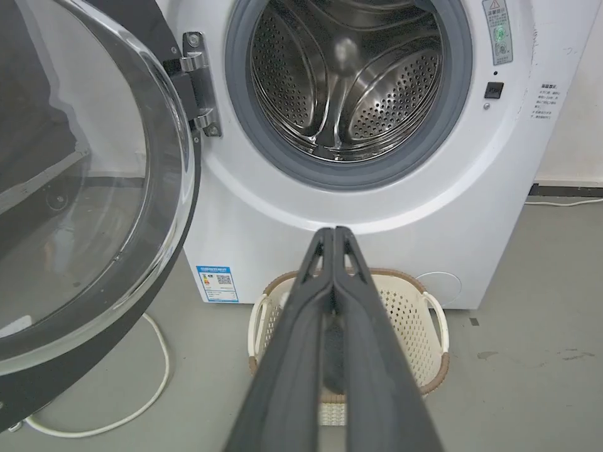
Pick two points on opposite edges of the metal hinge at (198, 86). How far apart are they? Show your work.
Actual size ≈ 13.8 cm
Edges: (189, 32), (207, 135)
Size in the image = √((207 − 189)² + (135 − 32)²) = 105 px
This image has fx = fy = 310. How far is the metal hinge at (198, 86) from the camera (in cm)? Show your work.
Depth = focal length × actual size ÷ size in the image = 310 × 13.8 ÷ 105 = 40.7 cm
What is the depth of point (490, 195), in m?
0.494
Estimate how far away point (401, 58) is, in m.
0.727
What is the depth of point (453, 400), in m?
0.542
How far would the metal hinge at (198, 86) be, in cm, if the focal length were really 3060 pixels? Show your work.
Depth = focal length × actual size ÷ size in the image = 3060 × 13.8 ÷ 105 = 402.2 cm
